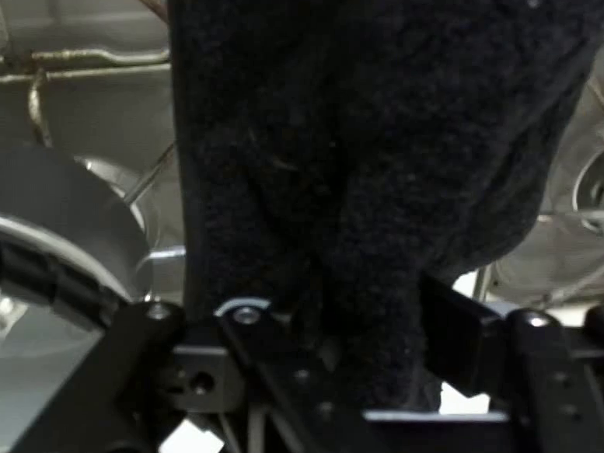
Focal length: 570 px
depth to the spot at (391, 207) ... 14.2cm
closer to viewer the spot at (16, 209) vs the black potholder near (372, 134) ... the black potholder near (372, 134)
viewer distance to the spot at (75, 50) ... 30.5cm
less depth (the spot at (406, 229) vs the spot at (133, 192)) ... the spot at (406, 229)
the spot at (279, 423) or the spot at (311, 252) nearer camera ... the spot at (279, 423)
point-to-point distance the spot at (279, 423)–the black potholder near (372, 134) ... 7.4cm
